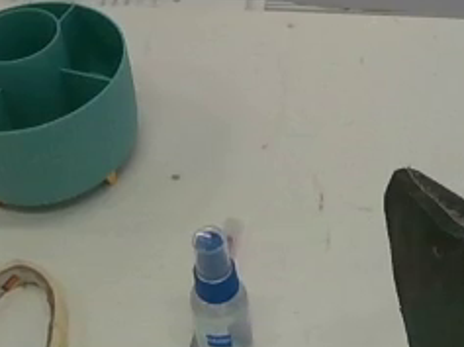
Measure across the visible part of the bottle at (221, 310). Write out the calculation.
Actual size ≈ 2.8 cm
Opposite edges: (194, 314), (247, 308)
Size in the image = sqrt((247 - 194)^2 + (314 - 308)^2) = 53 px
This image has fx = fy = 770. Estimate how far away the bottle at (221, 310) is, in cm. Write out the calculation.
Depth = focal length * actual size / size in the image = 770 * 2.8 / 53 = 40.7 cm
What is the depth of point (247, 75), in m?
0.670
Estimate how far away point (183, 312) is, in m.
0.499
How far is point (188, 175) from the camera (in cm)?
58.9
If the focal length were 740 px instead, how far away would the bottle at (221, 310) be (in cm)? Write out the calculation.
Depth = focal length * actual size / size in the image = 740 * 2.8 / 53 = 39.1 cm
